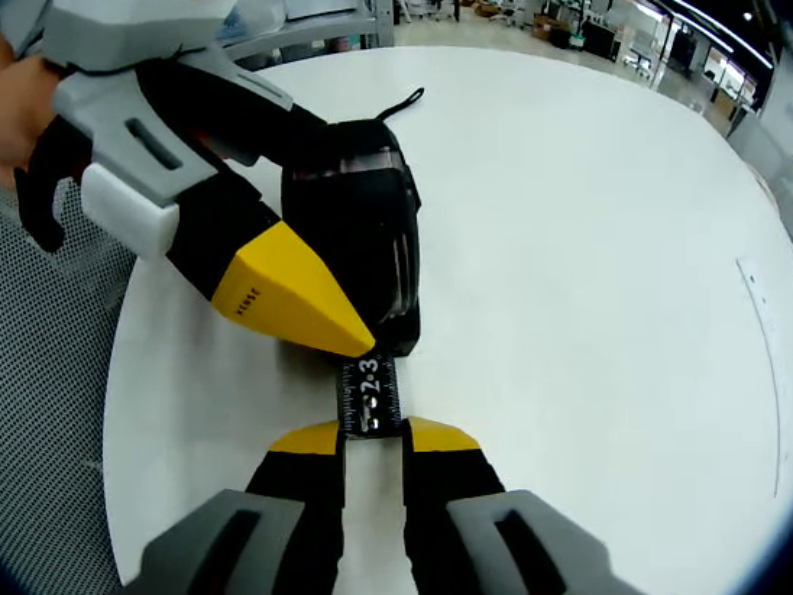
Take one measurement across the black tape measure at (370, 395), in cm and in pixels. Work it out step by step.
True size ≈ 2.2 cm
Opposite edges: (339, 397), (397, 394)
Size in the image = √((397 − 339)² + (397 − 394)²) = 58 px
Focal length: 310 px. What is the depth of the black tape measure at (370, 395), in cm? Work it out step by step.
Distance = focal length × true size ÷ size in the image = 310 × 2.2 ÷ 58 = 11.8 cm
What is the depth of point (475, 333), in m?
0.146
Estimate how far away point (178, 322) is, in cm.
15.8
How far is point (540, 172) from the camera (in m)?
0.207
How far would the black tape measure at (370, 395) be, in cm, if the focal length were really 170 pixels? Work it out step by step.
Distance = focal length × true size ÷ size in the image = 170 × 2.2 ÷ 58 = 6.4 cm
